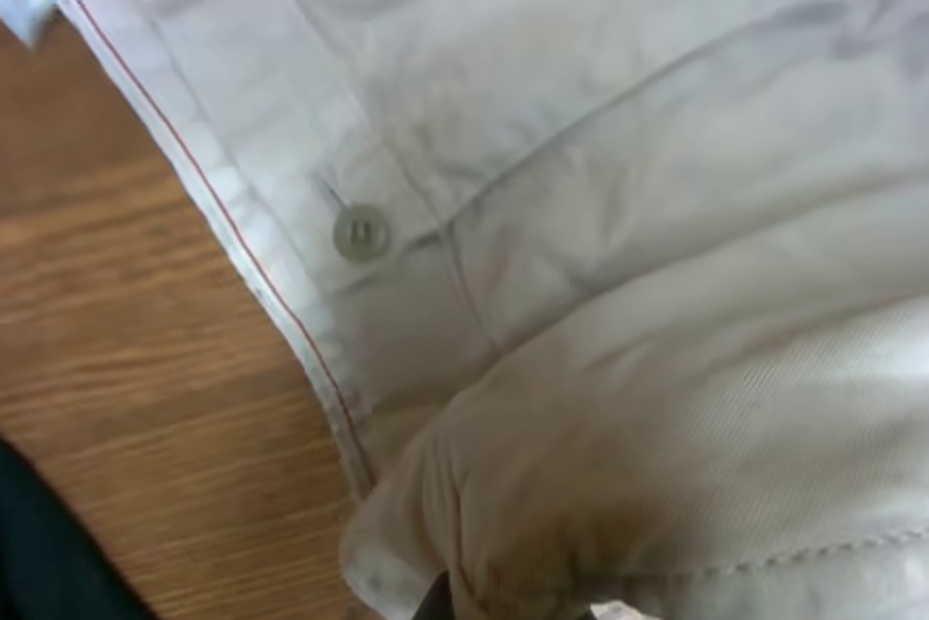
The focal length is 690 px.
**To pick up the button @ (360, 230), how wide is it across?**
1.7 cm

